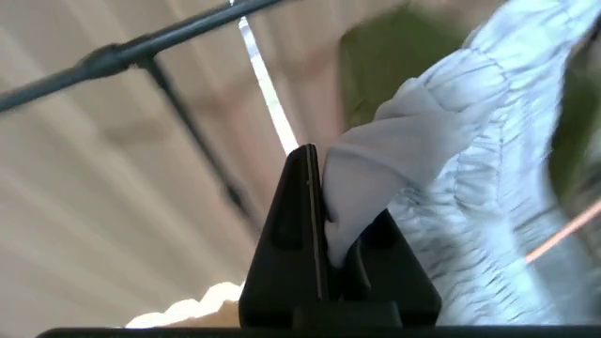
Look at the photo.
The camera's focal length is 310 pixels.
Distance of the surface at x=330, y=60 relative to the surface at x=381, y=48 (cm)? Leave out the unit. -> 21.2
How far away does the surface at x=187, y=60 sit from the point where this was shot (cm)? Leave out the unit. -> 69.1
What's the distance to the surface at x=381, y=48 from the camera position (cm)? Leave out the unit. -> 54.7
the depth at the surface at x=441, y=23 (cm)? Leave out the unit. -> 47.1
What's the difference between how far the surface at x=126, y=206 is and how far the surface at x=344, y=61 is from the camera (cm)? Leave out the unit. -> 30.8
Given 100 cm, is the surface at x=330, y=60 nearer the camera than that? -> Yes
